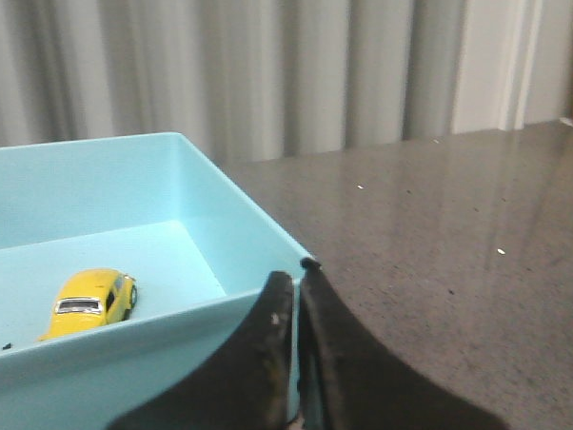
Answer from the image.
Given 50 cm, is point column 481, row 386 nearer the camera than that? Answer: yes
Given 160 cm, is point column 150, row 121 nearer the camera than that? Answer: yes
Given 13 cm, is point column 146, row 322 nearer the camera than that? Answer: no
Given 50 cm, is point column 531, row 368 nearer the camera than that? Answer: yes
